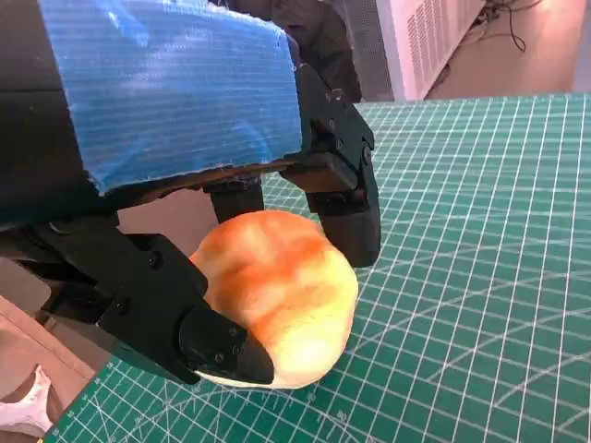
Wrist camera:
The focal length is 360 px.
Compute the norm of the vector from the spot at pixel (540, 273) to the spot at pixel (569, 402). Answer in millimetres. 58 millimetres.
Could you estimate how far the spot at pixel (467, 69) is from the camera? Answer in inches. 65.8 inches.
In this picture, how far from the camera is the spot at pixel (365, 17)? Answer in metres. 1.370 metres.
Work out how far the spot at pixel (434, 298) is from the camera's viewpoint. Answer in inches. 6.8 inches.
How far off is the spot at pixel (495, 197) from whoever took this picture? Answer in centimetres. 20.7 centimetres.
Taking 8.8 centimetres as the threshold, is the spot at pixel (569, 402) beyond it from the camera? Yep.
